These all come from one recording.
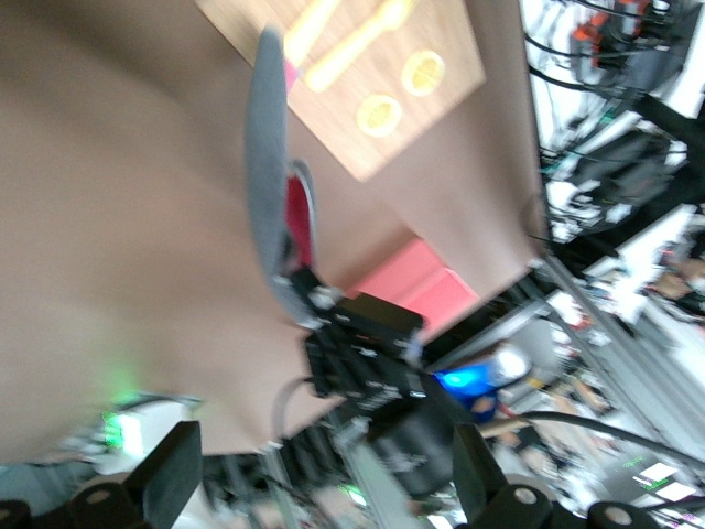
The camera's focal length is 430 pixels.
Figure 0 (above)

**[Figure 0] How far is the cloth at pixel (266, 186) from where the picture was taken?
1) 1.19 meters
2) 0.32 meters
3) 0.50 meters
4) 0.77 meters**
2

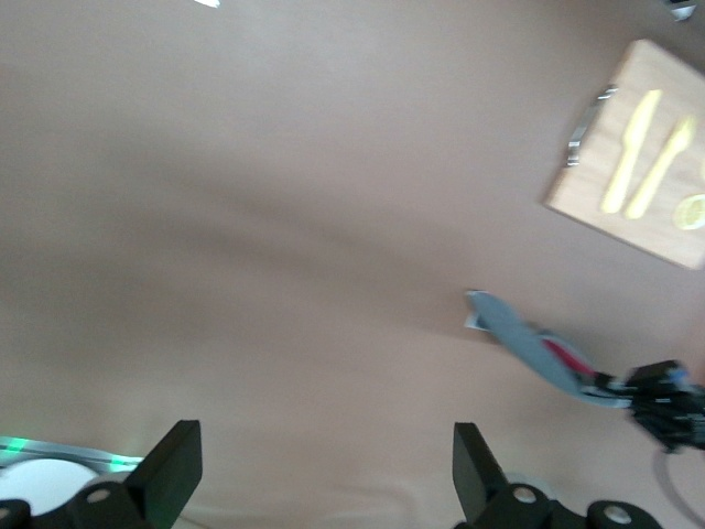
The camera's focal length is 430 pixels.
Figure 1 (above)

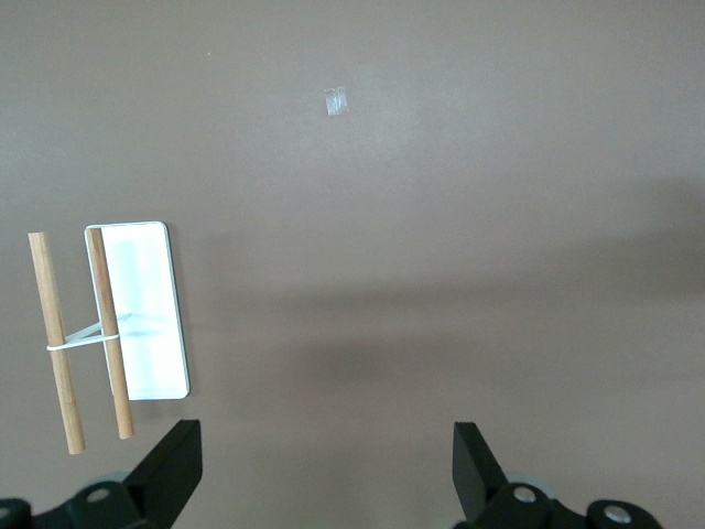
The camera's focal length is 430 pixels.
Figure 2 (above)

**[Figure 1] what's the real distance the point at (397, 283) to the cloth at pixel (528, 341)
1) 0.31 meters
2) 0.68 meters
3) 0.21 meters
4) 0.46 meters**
3

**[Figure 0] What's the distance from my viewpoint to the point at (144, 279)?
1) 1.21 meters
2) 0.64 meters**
2

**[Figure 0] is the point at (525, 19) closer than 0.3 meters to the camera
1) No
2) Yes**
1

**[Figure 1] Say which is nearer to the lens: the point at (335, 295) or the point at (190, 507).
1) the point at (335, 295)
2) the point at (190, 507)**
1

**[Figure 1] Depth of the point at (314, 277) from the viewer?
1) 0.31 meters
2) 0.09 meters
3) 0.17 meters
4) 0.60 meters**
4

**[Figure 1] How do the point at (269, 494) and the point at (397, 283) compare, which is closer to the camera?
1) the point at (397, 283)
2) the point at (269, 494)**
1

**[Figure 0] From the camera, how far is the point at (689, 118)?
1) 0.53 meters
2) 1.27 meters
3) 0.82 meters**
3

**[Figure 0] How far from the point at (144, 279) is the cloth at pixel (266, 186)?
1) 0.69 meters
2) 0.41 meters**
2

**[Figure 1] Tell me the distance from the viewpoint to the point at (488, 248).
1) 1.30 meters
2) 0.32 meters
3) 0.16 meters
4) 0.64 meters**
4

